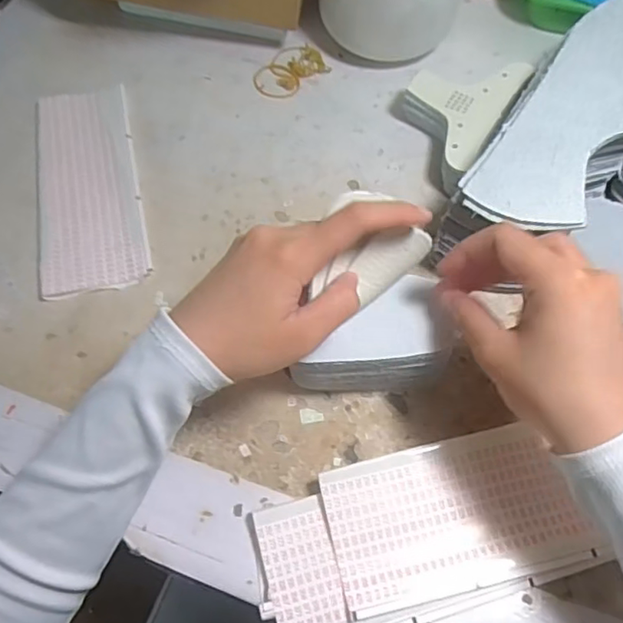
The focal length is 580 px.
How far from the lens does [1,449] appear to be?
1.191 ft

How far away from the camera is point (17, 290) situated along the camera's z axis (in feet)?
1.362

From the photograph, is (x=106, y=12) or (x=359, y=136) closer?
(x=359, y=136)

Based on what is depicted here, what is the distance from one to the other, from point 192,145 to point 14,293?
0.599ft

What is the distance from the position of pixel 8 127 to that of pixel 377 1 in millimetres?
321

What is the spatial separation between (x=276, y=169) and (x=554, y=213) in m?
0.221

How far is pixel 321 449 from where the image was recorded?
0.359 m

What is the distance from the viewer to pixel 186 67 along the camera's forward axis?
1.718 feet

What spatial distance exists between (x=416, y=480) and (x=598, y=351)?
131mm

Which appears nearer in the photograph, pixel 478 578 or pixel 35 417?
pixel 478 578

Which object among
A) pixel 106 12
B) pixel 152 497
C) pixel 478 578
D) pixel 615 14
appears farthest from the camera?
pixel 106 12

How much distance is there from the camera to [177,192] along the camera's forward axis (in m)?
0.453

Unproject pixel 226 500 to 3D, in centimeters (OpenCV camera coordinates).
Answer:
(-5.0, 11.3, 34.5)

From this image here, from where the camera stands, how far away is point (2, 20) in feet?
1.798

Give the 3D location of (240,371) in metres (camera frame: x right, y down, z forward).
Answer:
(-0.035, 0.030, 0.288)

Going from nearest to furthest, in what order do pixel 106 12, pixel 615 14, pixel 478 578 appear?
pixel 478 578 < pixel 615 14 < pixel 106 12

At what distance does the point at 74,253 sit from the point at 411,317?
0.252 m

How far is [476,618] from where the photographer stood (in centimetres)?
31.5

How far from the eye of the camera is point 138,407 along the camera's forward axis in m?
0.280

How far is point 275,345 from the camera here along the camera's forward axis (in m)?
0.287

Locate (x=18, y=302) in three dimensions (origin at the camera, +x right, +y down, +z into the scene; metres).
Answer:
(-0.207, -0.006, 0.410)

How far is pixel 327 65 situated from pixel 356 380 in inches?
12.37

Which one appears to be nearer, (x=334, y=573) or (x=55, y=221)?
(x=334, y=573)
